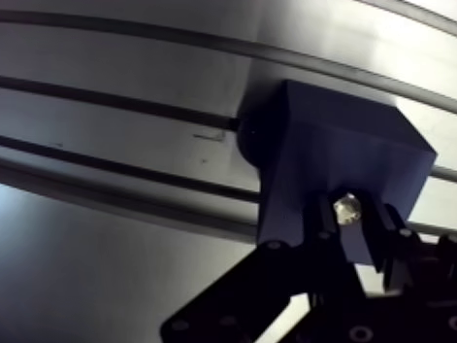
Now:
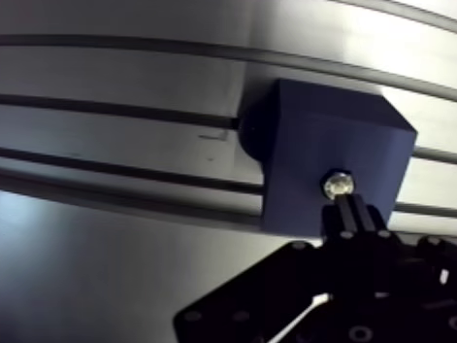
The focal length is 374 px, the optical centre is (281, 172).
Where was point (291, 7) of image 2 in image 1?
[306, 2]
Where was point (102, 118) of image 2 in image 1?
[91, 108]
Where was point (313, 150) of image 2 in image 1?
[322, 163]
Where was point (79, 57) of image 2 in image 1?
[70, 40]
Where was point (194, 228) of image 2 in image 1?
[182, 233]
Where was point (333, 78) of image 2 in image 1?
[345, 83]
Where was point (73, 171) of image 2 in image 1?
[57, 162]
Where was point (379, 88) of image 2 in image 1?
[393, 99]
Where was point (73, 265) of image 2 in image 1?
[52, 261]
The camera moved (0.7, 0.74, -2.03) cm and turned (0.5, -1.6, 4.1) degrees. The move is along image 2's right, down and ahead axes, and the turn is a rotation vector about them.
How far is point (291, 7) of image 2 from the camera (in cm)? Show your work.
In image 1: (306, 2)
Lens distortion: too large to triangulate
Depth ≈ 22.2 cm
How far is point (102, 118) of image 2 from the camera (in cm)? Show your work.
In image 1: (91, 108)
Lens distortion: too large to triangulate
Depth ≈ 25.3 cm
